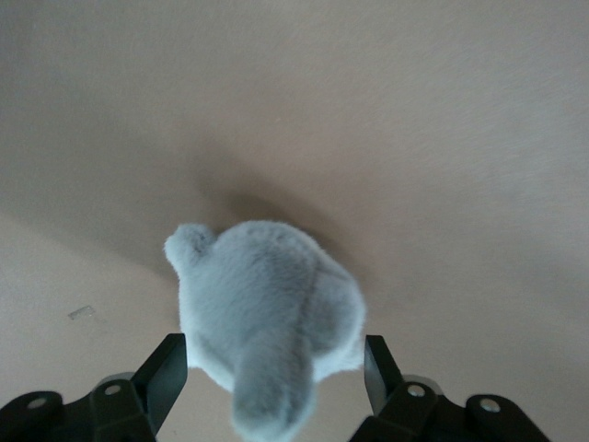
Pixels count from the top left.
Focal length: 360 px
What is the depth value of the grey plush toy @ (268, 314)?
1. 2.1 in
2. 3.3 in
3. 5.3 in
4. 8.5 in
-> 3. 5.3 in
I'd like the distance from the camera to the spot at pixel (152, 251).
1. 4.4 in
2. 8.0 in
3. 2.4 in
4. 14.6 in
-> 2. 8.0 in
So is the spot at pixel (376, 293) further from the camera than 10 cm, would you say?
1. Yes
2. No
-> 1. Yes
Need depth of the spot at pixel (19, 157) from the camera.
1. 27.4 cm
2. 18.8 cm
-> 2. 18.8 cm
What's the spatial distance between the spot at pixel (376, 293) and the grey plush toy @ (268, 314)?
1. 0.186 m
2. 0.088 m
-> 2. 0.088 m
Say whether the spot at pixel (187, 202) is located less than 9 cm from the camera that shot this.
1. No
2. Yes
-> 1. No
